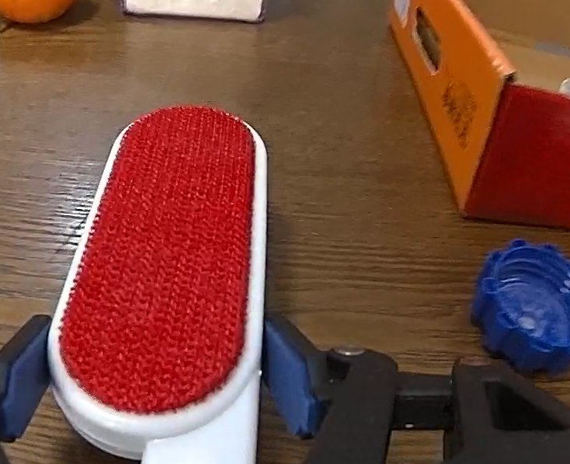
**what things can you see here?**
lint brush, open cardboard box, blue plastic cap-like piece, gripper, part of an orange round object, part of a white object

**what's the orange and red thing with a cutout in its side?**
an open cardboard box

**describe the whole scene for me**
a gripper is holding a white lint brush with a red fabric face over a dark wooden table. an orange and red box sits at the upper right, with a blue plastic piece with a bumpy edge below it. parts of a round orange object and a white object show at the top.

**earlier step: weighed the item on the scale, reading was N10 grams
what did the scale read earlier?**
N10 grams

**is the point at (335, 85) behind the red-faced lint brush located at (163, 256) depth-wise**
Yes

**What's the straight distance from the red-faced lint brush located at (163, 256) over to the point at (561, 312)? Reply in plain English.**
It comes to 16.1 cm.

